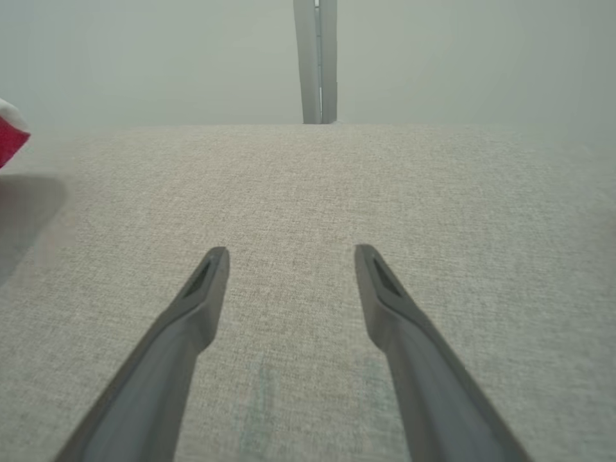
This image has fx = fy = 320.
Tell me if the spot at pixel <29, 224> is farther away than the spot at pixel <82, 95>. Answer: no
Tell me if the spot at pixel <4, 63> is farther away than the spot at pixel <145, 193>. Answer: yes
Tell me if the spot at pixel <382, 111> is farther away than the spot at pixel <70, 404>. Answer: yes
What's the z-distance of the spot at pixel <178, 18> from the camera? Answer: around 579 mm
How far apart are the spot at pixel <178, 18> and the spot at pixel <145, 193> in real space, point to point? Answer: around 516 mm
